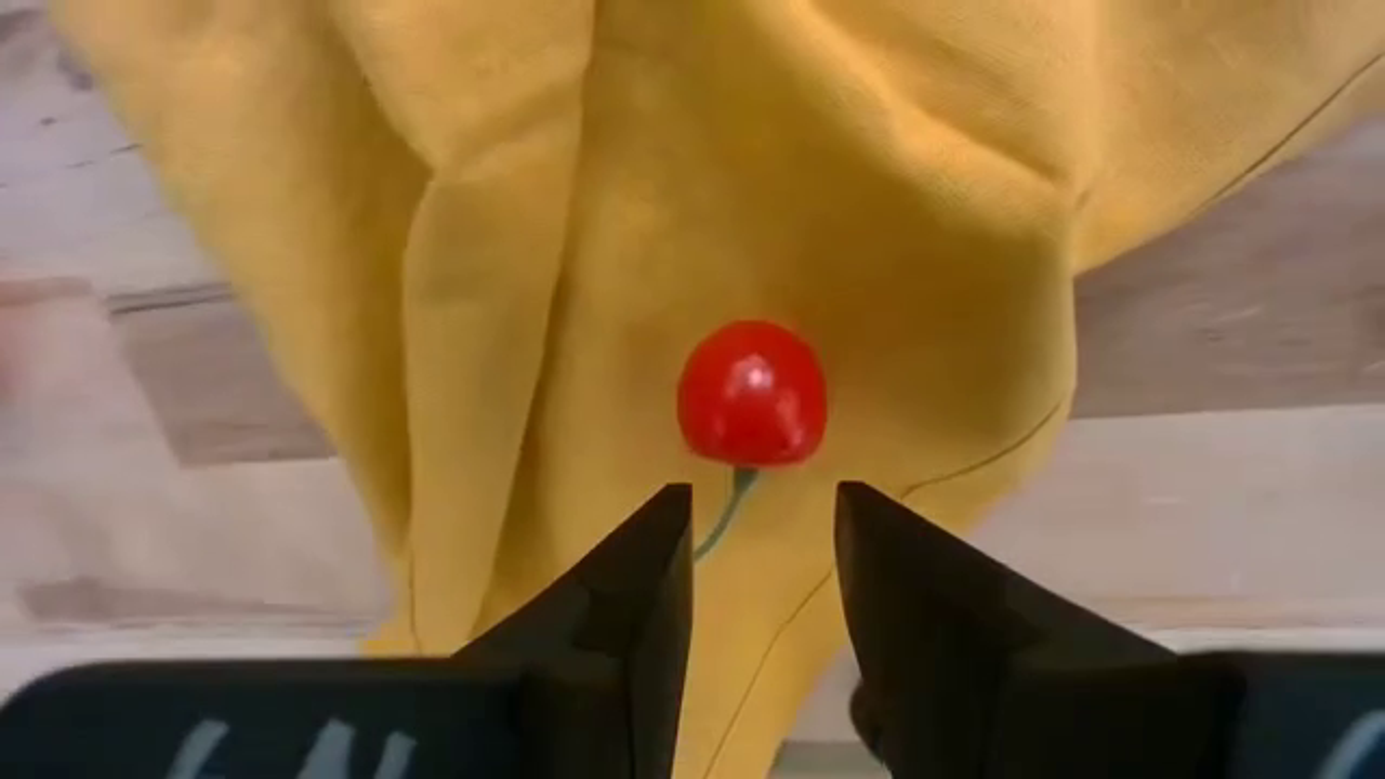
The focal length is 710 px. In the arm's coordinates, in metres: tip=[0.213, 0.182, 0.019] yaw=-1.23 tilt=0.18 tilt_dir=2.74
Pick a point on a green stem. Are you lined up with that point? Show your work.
Green stem: pixel (741, 487)
Where the gripper would land: (776, 477)
Offset right in the image: about -0.006 m
Offset up in the image: about -0.012 m
Image right, in the arm's axes = (cos(yaw), sin(yaw)) = (cos(-1.23), sin(-1.23)) = (0.334, -0.942)
Image up, in the arm's axes = (-sin(yaw), cos(yaw)) = (0.942, 0.334)
Move = offset right * image right + offset up * image up = -0.006 * (0.334, -0.942) + (-0.012) * (0.942, 0.334) = (-0.013, 0.002) m
Goal = tip + move = (0.213, 0.182) + (-0.013, 0.002) = (0.200, 0.184) m
Length of the move = sqrt((-0.013)^2 + 0.002^2) = 0.013 m
Lined up (within 0.02 m)? 0.013 < 0.02, so yes
